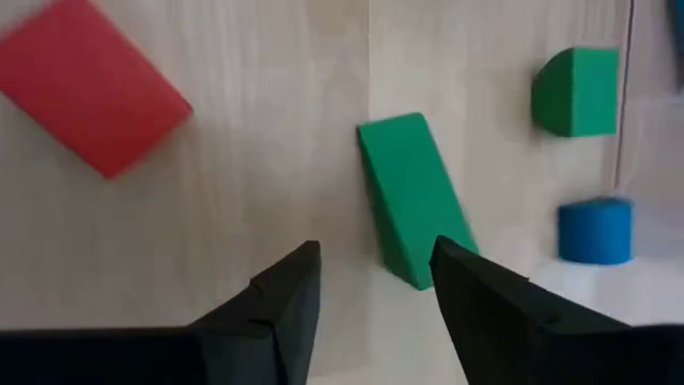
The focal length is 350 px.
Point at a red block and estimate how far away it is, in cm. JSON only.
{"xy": [93, 101], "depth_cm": 8.7}
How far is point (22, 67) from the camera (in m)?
0.082
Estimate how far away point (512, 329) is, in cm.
6.6
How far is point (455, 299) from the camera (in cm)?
8.9
